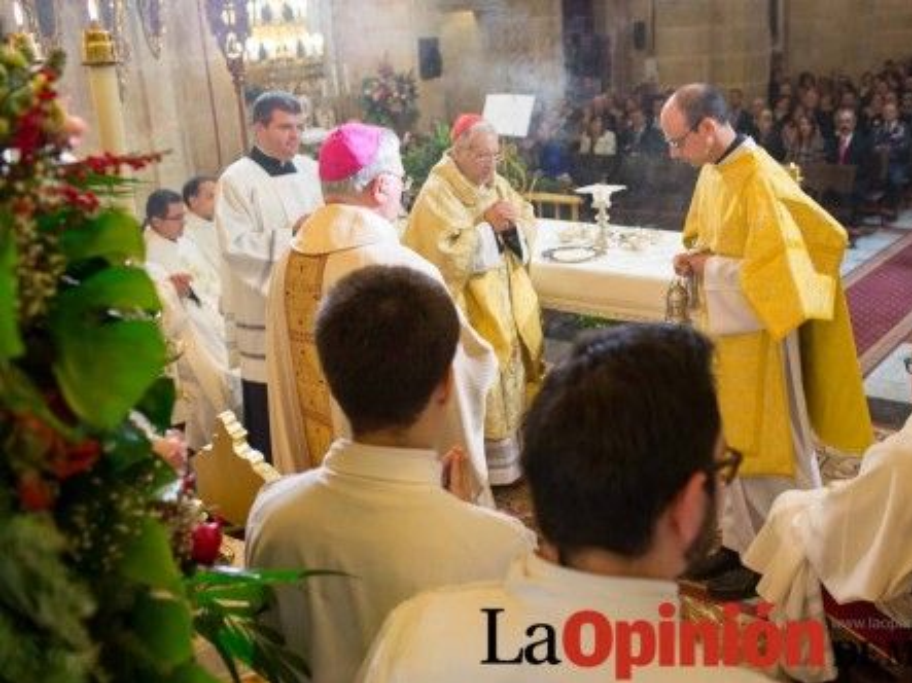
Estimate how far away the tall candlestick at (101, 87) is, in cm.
186.3
